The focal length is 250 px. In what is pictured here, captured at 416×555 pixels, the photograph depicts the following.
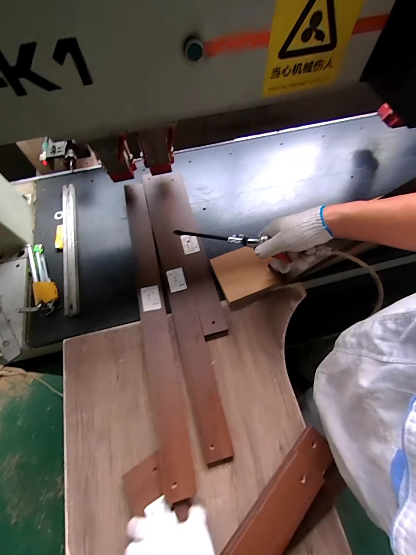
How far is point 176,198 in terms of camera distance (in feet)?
2.444

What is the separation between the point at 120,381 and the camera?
548 mm

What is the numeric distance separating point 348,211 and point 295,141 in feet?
1.769

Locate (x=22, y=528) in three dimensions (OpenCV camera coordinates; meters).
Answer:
(-0.791, 1.067, 1.075)

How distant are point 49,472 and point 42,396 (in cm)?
32.6

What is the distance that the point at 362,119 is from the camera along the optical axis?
82.4 cm

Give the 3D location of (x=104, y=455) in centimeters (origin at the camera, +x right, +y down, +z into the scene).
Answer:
(-20.3, 34.9, 49.5)

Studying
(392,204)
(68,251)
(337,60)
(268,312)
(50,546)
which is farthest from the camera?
(50,546)

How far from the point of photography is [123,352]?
0.574 meters

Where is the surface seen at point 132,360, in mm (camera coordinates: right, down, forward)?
(-169, 186, 567)

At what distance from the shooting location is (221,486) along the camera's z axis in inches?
18.49

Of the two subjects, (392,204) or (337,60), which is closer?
(392,204)

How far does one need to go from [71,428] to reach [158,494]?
0.716 feet

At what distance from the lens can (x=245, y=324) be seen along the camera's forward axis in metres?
0.596

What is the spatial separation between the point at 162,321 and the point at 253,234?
34.7 cm

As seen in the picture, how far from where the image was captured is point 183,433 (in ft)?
1.630

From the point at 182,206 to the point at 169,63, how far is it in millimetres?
352

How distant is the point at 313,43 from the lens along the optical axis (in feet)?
1.349

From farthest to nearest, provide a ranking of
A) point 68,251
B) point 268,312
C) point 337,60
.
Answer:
point 68,251 → point 268,312 → point 337,60

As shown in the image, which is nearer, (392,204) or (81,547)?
(392,204)

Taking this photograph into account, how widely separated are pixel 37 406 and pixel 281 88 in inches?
62.27

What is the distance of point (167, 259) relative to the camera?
0.657 metres
